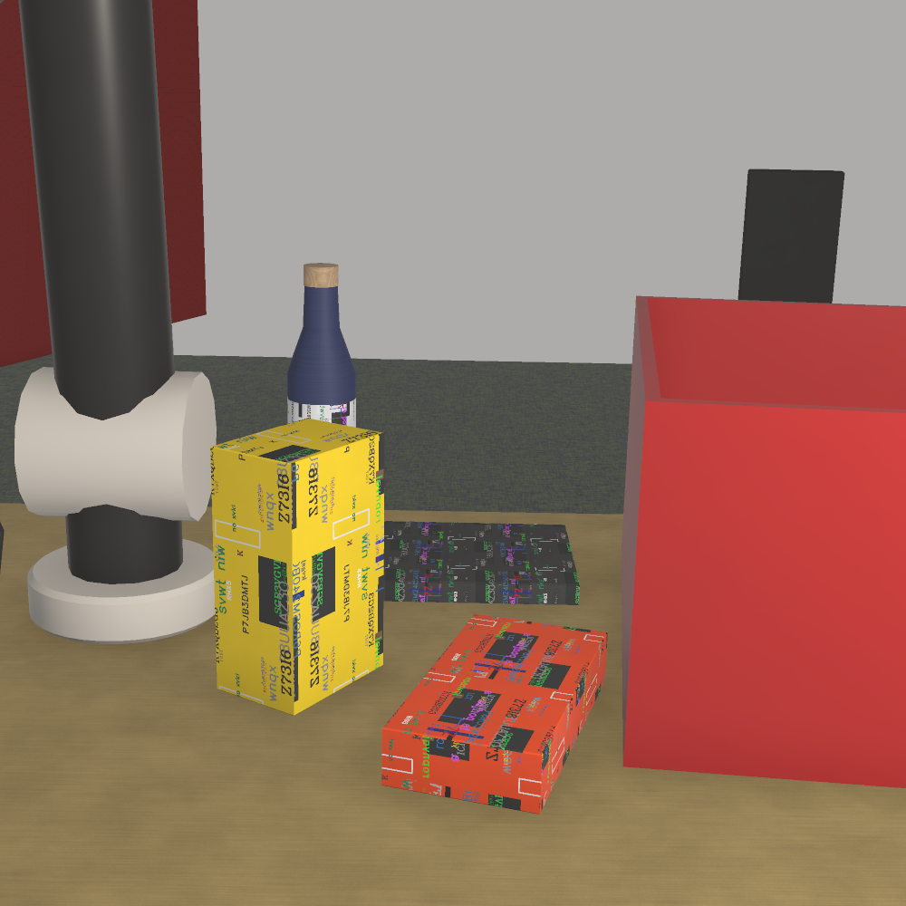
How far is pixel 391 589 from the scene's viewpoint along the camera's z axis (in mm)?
1022

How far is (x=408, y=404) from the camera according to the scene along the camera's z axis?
4811mm

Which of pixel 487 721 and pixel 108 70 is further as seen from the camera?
pixel 108 70

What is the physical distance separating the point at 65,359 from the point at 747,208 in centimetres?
278.0

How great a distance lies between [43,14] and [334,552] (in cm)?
37.8

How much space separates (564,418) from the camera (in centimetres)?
466.3

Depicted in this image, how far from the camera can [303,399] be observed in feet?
3.768

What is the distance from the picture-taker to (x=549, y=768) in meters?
0.742

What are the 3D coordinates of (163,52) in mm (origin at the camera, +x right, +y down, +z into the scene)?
(-1294, -1792, 5973)

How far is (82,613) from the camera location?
927 millimetres

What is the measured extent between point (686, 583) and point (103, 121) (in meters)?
0.462

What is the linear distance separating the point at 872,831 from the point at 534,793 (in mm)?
183

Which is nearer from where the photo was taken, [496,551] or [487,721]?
[487,721]

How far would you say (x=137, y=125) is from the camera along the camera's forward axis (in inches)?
33.91

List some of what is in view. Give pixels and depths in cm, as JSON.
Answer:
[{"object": "book", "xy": [478, 563], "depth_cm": 105.9}]

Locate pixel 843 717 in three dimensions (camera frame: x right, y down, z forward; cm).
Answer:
(22.1, 15.0, 75.8)

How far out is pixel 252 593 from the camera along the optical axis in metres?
0.833

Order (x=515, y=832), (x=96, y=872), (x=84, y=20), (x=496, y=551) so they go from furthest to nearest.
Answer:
1. (x=496, y=551)
2. (x=84, y=20)
3. (x=515, y=832)
4. (x=96, y=872)
